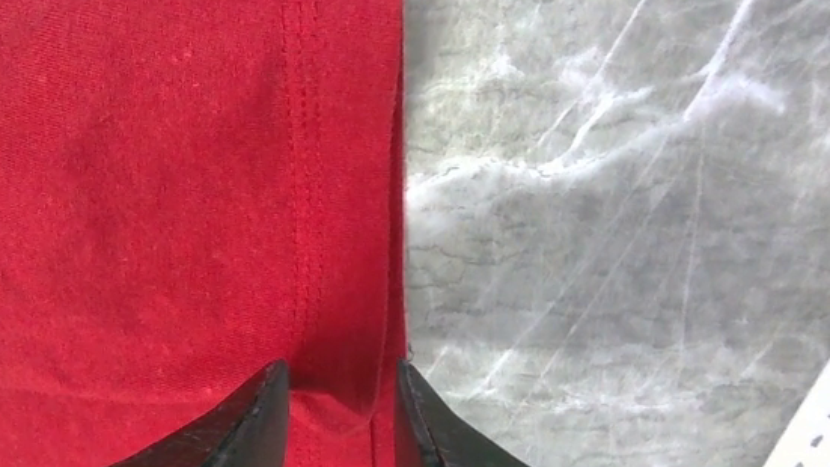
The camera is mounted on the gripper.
tool tip to the red cloth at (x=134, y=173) along axis - 3.4 centimetres.
fingertip-to-red cloth lateral offset - 5.0 centimetres to the left.
